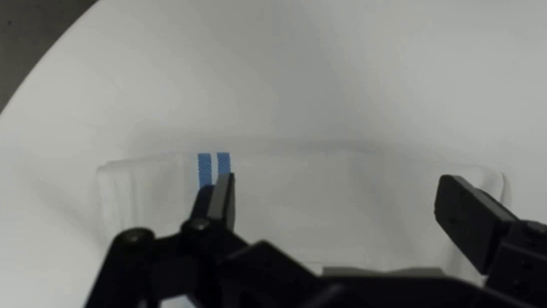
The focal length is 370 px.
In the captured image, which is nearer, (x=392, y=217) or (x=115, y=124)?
(x=115, y=124)

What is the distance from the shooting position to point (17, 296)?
30.8cm

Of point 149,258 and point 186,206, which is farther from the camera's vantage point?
point 186,206

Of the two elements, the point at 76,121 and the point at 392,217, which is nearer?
the point at 76,121

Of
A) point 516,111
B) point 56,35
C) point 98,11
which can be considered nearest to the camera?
point 98,11

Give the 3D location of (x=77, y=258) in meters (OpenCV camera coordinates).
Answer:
(-0.165, 0.088, 0.308)

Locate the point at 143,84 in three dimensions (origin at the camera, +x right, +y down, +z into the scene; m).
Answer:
(-0.104, -0.056, 0.292)

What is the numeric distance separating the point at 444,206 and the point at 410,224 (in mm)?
186

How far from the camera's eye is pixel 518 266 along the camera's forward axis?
0.310ft

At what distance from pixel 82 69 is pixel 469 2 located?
32.0cm

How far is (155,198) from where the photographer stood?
30.6 cm

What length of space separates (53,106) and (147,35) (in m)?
0.09

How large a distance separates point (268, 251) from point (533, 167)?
337mm

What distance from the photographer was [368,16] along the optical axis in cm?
30.2

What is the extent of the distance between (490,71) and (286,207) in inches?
8.29

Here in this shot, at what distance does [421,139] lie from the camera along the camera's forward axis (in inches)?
12.67

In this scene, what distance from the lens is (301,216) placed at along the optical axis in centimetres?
31.9

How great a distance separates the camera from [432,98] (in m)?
0.32

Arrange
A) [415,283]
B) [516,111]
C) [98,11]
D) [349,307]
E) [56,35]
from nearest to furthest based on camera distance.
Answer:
1. [349,307]
2. [415,283]
3. [98,11]
4. [516,111]
5. [56,35]

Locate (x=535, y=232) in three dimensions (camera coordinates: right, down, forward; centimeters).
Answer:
(8.1, 2.4, 11.7)

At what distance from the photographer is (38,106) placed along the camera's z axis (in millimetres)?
288

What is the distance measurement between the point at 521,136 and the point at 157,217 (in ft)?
1.07

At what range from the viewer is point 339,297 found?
79 mm
